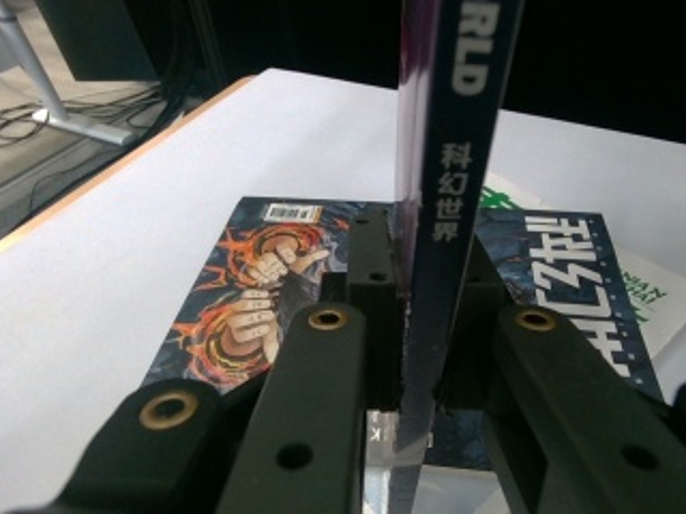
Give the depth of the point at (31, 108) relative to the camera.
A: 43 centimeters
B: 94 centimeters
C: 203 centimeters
C: 203 centimeters
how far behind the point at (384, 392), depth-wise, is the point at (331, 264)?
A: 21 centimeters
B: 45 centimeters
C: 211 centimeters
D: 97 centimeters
A: 21 centimeters
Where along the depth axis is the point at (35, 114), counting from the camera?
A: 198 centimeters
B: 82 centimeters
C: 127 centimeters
A: 198 centimeters
